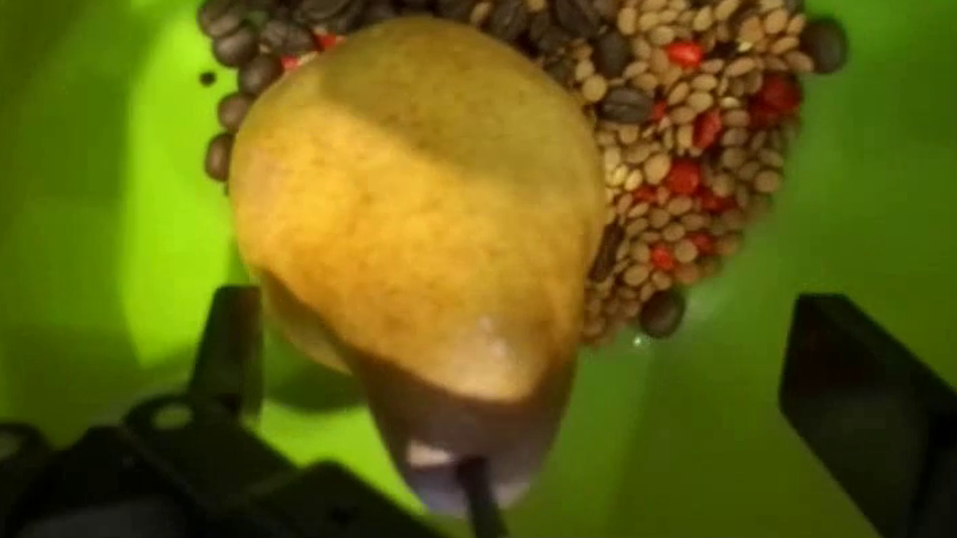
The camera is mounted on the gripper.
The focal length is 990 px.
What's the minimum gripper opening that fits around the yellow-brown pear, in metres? Approximately 0.06 m.
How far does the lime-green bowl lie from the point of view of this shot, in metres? Roughly 0.17 m from the viewpoint.
